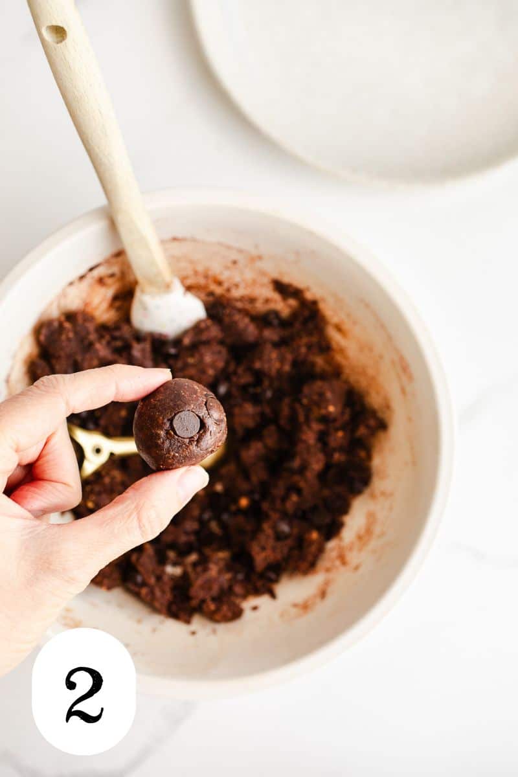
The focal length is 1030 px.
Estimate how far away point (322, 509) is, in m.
0.444
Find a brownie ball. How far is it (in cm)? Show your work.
Position in the image: (179, 425)
Edges: (137, 450), (218, 401)
Size in the image = √((218 - 137)² + (450 - 401)²) = 95 px
Real size ≈ 3.2 cm
Depth = focal length · real size / size in the image = 1030 · 3.2 / 95 = 34.7 cm
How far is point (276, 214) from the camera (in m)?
0.405
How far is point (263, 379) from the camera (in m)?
0.451
